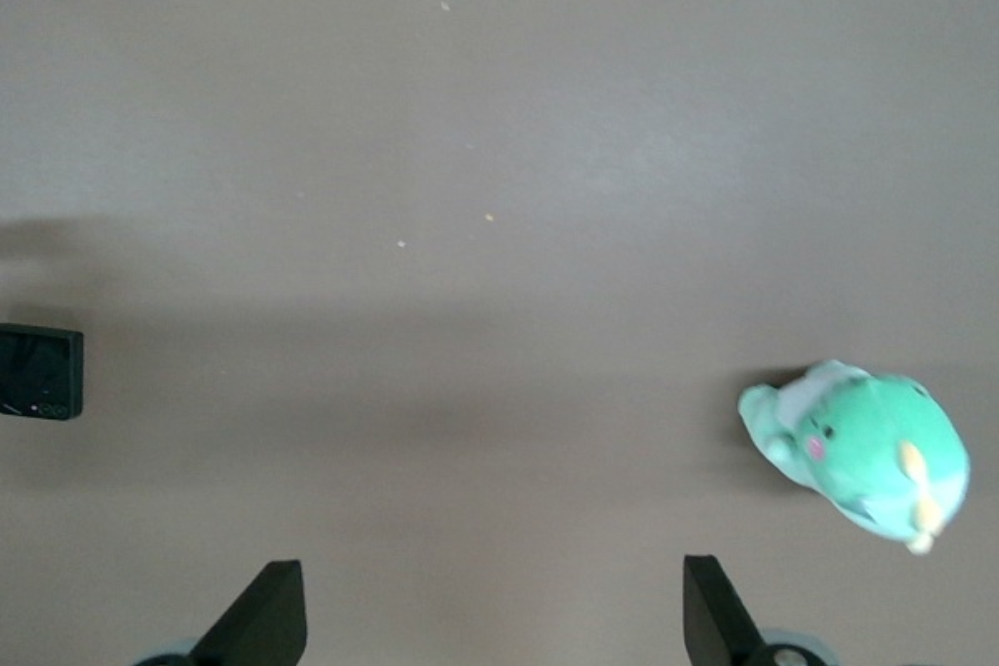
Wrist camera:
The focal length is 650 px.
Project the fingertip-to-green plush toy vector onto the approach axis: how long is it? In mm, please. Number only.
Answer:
255
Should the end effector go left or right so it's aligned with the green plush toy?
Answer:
right
